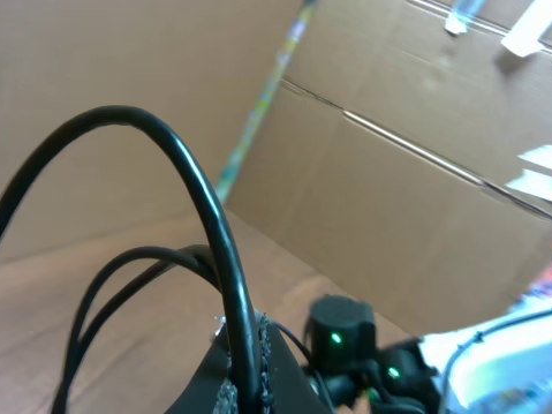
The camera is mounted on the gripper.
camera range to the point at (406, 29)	92.0cm.
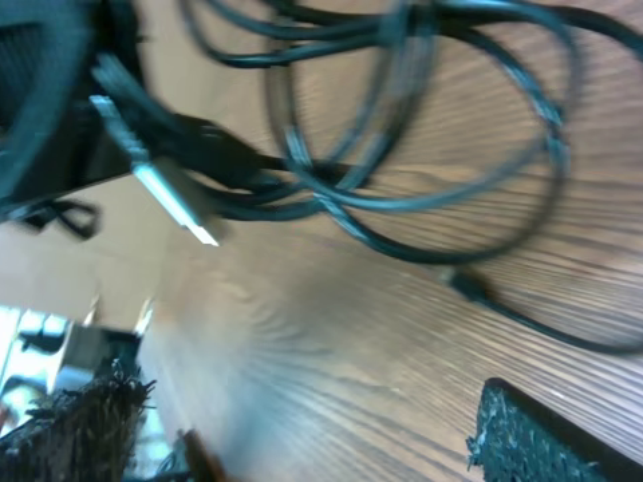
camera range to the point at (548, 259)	23.4cm.
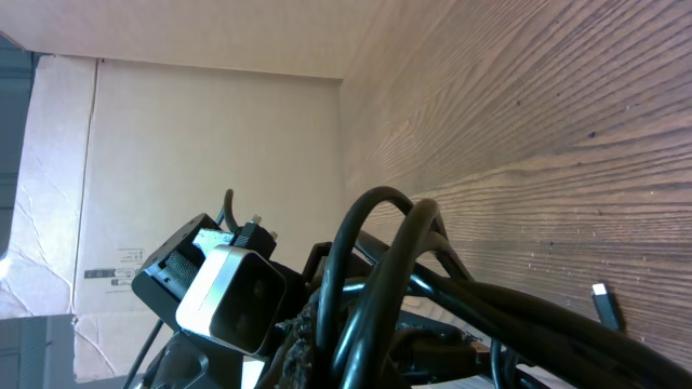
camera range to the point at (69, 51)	82.9cm.
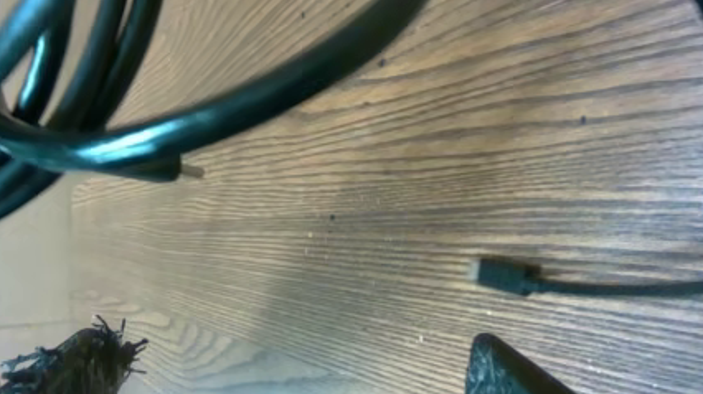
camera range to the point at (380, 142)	27.7cm.
